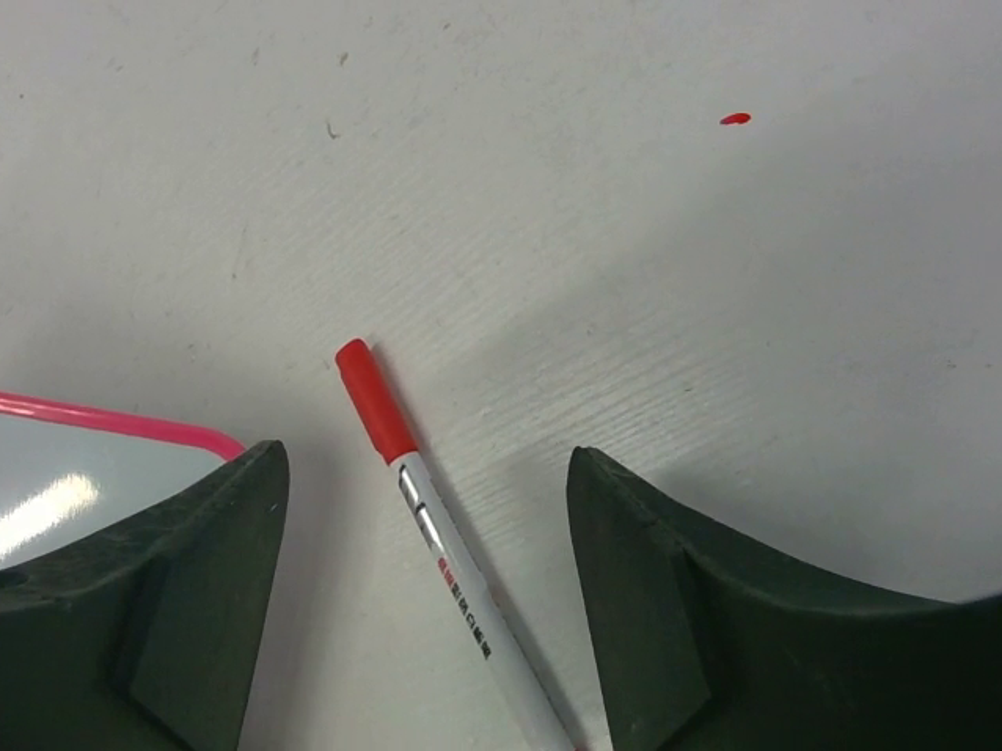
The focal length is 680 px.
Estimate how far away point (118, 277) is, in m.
0.29
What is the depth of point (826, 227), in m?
0.17
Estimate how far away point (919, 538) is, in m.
0.15
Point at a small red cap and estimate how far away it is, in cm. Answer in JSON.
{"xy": [363, 380], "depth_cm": 21.5}
